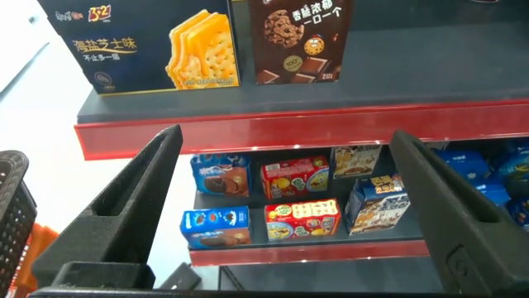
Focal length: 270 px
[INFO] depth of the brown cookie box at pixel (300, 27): 23.1 cm
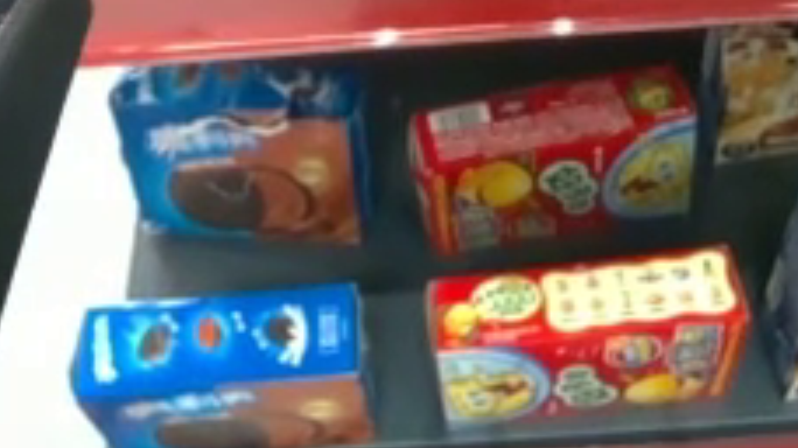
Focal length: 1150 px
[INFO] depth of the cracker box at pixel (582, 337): 50.7 cm
